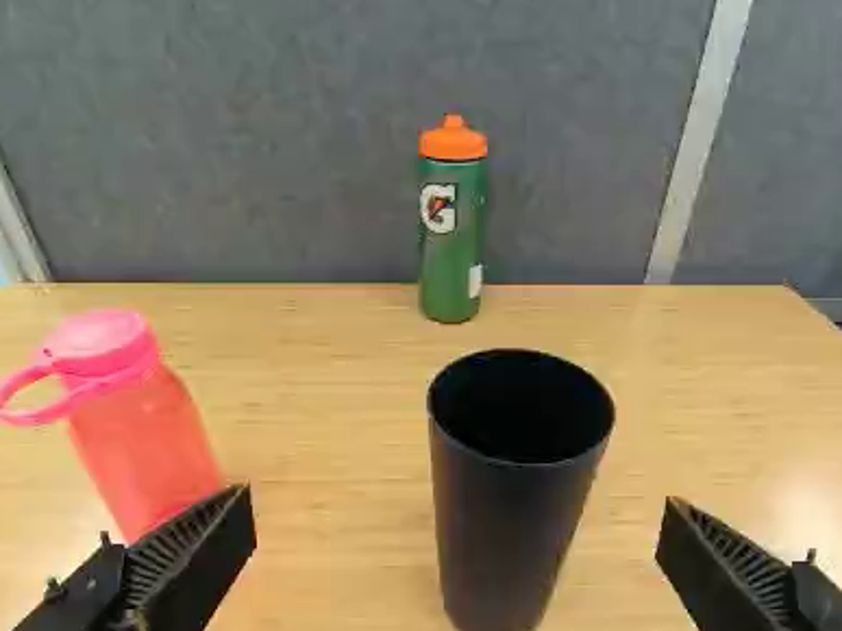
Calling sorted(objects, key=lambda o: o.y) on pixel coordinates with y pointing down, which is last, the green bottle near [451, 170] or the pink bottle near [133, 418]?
the pink bottle
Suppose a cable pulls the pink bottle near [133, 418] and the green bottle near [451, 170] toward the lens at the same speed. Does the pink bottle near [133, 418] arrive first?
yes
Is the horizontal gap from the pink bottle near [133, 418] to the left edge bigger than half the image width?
no
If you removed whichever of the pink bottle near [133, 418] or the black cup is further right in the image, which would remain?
the pink bottle
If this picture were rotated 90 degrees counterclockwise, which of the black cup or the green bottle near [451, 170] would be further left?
the green bottle
